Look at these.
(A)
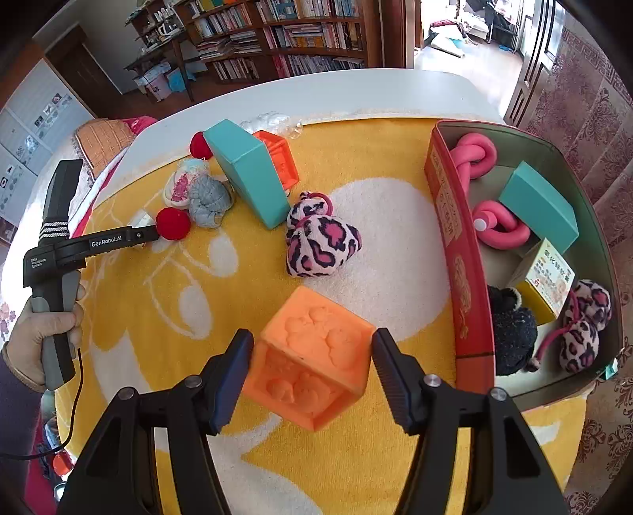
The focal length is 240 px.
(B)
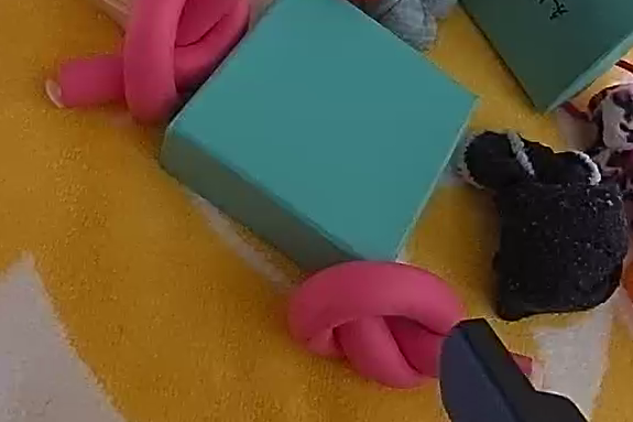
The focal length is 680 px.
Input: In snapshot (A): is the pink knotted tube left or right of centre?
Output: right
